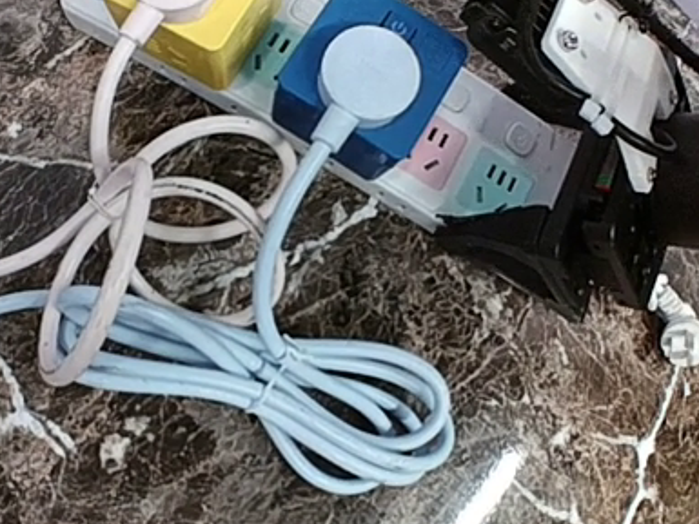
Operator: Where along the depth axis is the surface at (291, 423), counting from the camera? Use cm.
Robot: 23.9cm
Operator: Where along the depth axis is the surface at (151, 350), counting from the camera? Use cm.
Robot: 23.5cm
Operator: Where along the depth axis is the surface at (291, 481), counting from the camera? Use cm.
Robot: 26.0cm
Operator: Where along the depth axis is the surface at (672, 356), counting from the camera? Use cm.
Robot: 35.6cm
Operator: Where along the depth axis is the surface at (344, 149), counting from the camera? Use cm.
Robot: 25.3cm
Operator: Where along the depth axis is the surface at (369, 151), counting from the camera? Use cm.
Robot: 24.2cm
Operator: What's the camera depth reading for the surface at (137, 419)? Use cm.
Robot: 24.6cm
